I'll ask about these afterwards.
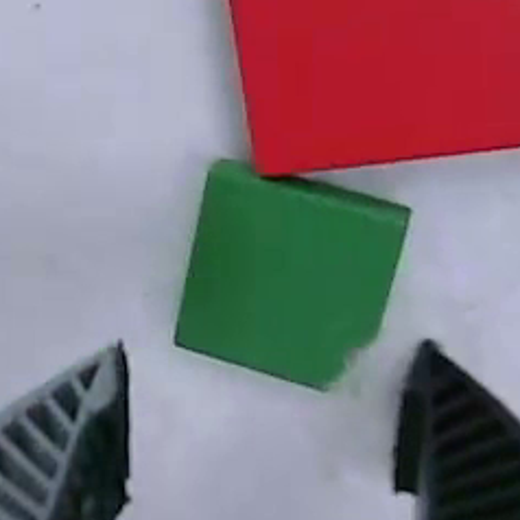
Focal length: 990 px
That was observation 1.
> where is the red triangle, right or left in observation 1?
Right
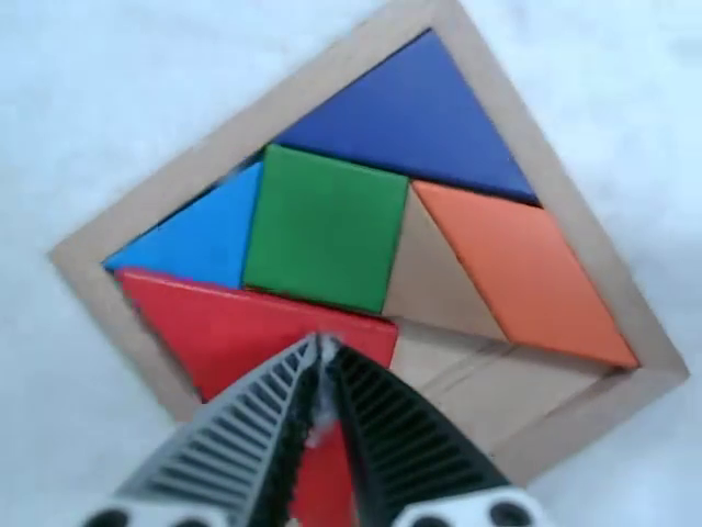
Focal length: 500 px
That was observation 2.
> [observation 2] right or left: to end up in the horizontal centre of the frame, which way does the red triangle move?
Right
